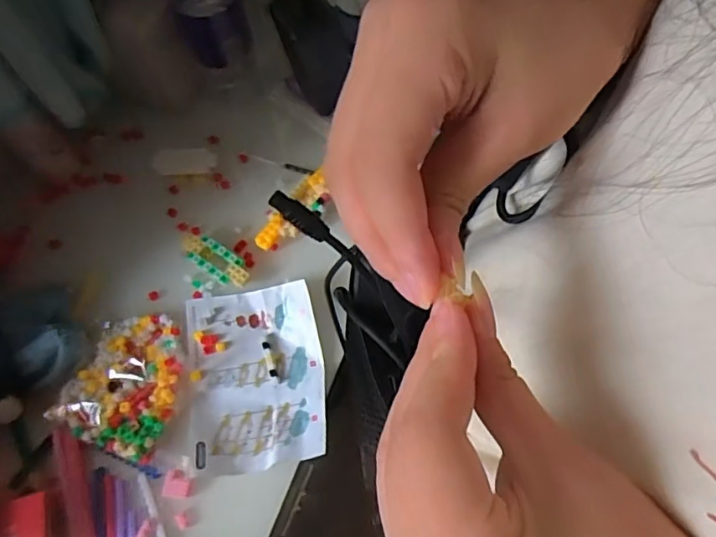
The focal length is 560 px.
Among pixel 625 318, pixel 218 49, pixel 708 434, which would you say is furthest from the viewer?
pixel 218 49

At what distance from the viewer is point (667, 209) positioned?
173 mm

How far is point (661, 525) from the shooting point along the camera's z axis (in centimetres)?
15.6

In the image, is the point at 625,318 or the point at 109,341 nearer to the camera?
the point at 625,318

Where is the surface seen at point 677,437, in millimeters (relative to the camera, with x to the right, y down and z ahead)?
(94, 50, 160)

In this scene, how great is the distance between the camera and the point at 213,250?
1.813 ft

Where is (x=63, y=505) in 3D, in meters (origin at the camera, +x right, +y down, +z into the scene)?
(-0.244, 0.197, 0.478)

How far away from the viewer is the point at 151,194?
59.7 centimetres

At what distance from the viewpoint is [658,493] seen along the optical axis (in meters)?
0.164

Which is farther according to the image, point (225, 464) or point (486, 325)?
point (225, 464)

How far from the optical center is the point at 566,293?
22.3cm

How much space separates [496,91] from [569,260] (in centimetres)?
8.6

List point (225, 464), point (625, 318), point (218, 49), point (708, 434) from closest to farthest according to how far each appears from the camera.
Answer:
point (708, 434) < point (625, 318) < point (225, 464) < point (218, 49)

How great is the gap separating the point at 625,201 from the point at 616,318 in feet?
0.134

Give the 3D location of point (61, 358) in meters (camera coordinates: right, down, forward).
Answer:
(-0.256, 0.079, 0.502)

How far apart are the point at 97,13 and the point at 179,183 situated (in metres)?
0.165

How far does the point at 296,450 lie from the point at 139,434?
13.4cm

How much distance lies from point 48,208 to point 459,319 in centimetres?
53.4

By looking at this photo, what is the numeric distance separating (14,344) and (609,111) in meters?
0.489

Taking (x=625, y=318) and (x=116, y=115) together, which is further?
(x=116, y=115)

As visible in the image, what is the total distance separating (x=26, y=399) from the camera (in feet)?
1.644

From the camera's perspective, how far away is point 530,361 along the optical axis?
23.6 centimetres

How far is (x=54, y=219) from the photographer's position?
1.881 feet
